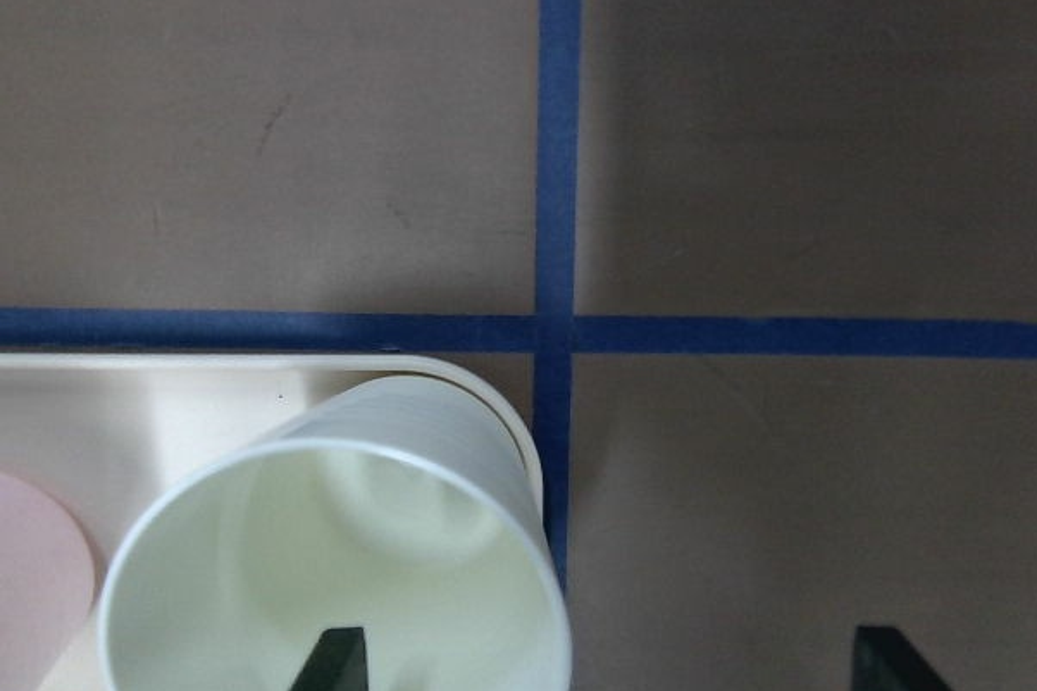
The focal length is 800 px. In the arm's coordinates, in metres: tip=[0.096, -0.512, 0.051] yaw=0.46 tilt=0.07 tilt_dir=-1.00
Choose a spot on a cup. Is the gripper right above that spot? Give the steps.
Cup: at (381, 516)
Spot straight below the gripper: (601, 529)
Error right in the picture ≈ -0.059 m
Error up in the picture ≈ 0.006 m
Picture right, in the arm's axes = (cos(yaw), sin(yaw)) = (cos(0.46), sin(0.46)) = (0.896, 0.444)
Picture up, in the arm's axes = (-sin(yaw), cos(yaw)) = (-0.444, 0.896)
Move = error right × picture right + error up × picture up = -0.059 × (0.896, 0.444) + 0.006 × (-0.444, 0.896) = (-0.056, -0.021) m
New position = tip + move = (0.096, -0.512) + (-0.056, -0.021) = (0.040, -0.533) m
Length of the move = √((-0.056)² + (-0.021)²) = 0.060 m
Lined up (within 0.02 m)? 0.060 ≥ 0.02, so no
